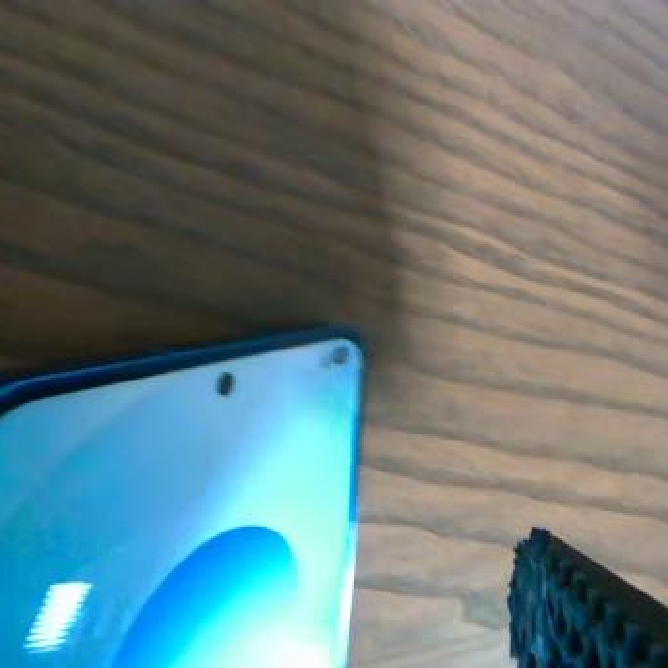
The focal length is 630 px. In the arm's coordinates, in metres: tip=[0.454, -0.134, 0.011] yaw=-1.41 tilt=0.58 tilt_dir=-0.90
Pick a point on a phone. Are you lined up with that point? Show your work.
Phone: pixel (148, 475)
Where the gripper would land: (263, 569)
Gap right in the image ~ -0.019 m
Gap up in the image ~ 0.020 m
Image right, in the arm's axes = (cos(yaw), sin(yaw)) = (cos(-1.41), sin(-1.41)) = (0.160, -0.987)
Image up, in the arm's axes = (-sin(yaw), cos(yaw)) = (0.987, 0.160)
Move = gap right * image right + gap up * image up = -0.019 * (0.160, -0.987) + 0.020 * (0.987, 0.160) = (0.017, 0.022) m
New position = tip + move = (0.454, -0.134) + (0.017, 0.022) = (0.471, -0.112) m
Length of the move = sqrt(0.017**2 + 0.022**2) = 0.028 m
Lined up (within 0.02 m)? 0.028 >= 0.02, so no
